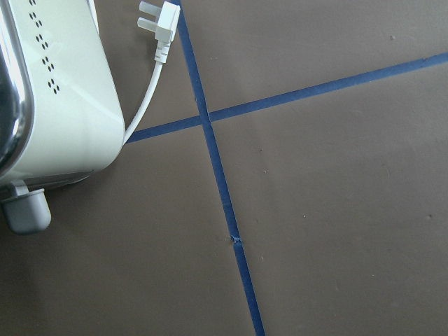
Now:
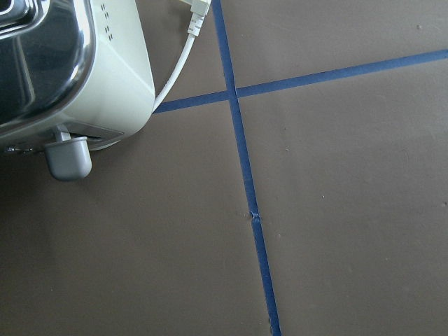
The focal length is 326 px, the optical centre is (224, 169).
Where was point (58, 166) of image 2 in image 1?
[16, 221]
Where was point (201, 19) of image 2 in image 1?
[167, 46]
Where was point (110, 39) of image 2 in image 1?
[57, 91]
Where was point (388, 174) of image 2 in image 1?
[370, 190]
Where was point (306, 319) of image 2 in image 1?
out of view
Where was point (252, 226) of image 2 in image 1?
[234, 250]
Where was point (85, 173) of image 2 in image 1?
[45, 225]
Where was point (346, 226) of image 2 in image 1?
[329, 245]
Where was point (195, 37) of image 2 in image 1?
[163, 64]
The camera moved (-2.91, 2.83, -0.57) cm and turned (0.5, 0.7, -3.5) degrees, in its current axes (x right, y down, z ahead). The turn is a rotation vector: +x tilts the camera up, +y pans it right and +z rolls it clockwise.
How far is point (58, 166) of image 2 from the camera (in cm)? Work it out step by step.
Match in image 1: (16, 221)
Lens distortion: small
Corrected for the turn = (16, 221) rotated by (-0.5, -0.7, 3.5) degrees = (7, 211)
Disparity in x = 7 − 58 = -51 px
Pixels from centre = 7 − 224 = -217 px
Depth = (focal length × move right − pixels from centre × move ahead) ÷ disparity = (326 × (-2.91) − (-217) × (-0.57)) ÷ (-51) = (-948.66 − 123.69) ÷ (-51) = -1072.35 ÷ (-51) = 21.0 cm
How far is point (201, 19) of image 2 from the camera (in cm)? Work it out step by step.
Match in image 1: (167, 46)
Lens distortion: small
Corrected for the turn = (167, 46) rotated by (-0.5, -0.7, 3.5) degrees = (171, 46)
Disparity in x = 171 − 201 = -30 px
Pixels from centre = 171 − 224 = -53 px
Depth = (focal length × move right − pixels from centre × move ahead) ÷ disparity = (326 × (-2.91) − (-53) × (-0.57)) ÷ (-30) = (-948.66 − 30.21) ÷ (-30) = -978.87 ÷ (-30) = 32.6 cm
